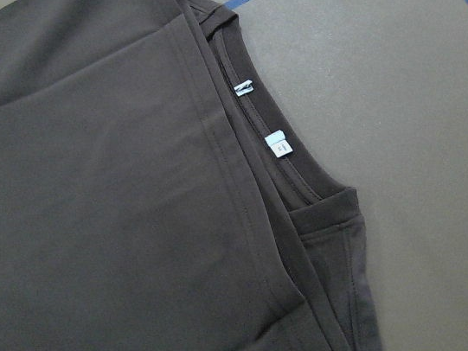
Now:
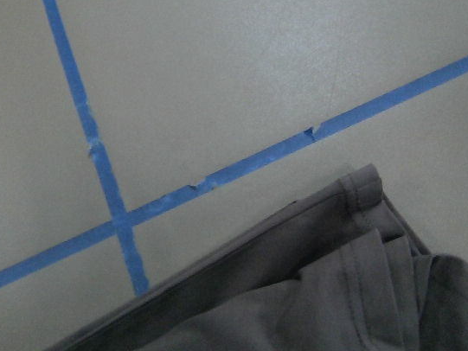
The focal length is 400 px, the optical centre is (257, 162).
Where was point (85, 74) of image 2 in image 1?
out of view
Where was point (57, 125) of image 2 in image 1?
out of view
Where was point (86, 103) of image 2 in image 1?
out of view
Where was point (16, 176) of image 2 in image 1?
out of view
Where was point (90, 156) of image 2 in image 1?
out of view
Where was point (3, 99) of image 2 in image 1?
out of view
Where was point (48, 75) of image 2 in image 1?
out of view
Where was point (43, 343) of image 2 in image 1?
out of view
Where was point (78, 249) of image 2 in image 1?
out of view
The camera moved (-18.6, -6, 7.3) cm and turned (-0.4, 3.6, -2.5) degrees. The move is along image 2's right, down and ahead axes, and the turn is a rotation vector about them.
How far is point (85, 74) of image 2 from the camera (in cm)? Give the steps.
In image 1: out of view, so can't triangulate
Depth by eye ≈ 29.2 cm
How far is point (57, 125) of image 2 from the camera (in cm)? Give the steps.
In image 1: out of view, so can't triangulate
Depth by eye ≈ 28.0 cm
